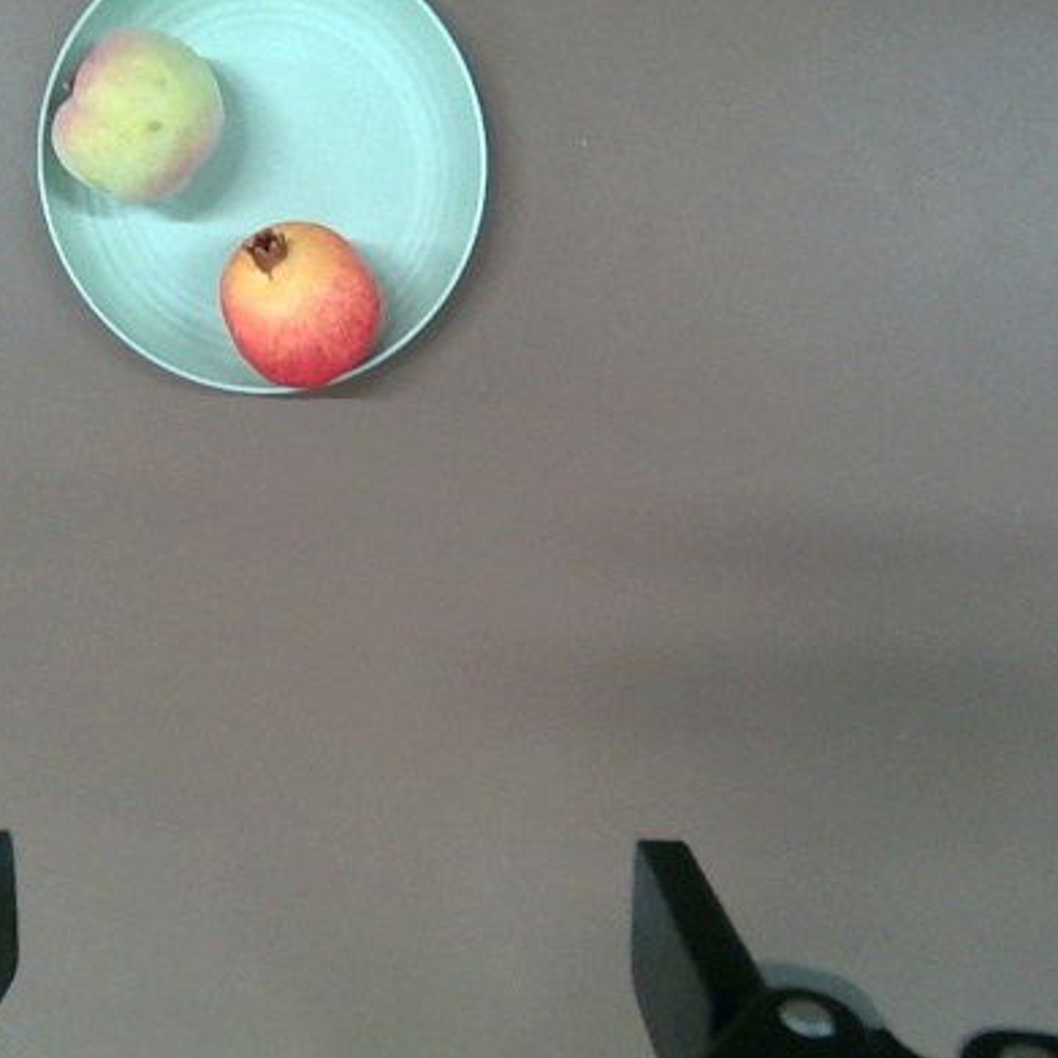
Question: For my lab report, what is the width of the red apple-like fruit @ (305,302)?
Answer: around 0.073 m

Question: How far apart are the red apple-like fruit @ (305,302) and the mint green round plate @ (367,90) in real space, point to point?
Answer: around 0.128 m

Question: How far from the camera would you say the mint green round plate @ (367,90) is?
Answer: around 0.538 m

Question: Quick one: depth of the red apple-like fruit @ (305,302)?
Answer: around 0.492 m

